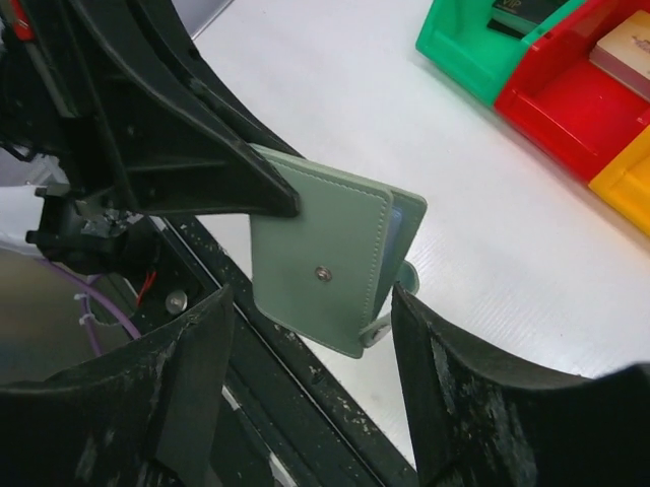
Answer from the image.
Is a right pan the correct fix for the yellow bin at (622,183) being off-centre?
yes
If you read the photo like a line of Hebrew text, does the yellow bin at (622,183) come after or before the middle?
before
